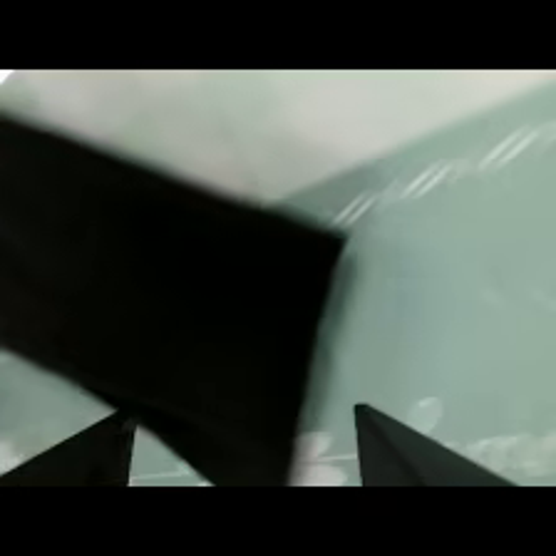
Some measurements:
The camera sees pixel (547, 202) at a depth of 21 cm.
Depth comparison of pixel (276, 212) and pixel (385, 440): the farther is pixel (276, 212).
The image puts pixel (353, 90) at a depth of 24 cm.
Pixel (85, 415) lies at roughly 42 cm from the camera.
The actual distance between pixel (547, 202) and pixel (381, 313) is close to 8 cm.
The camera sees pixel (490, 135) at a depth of 22 cm.
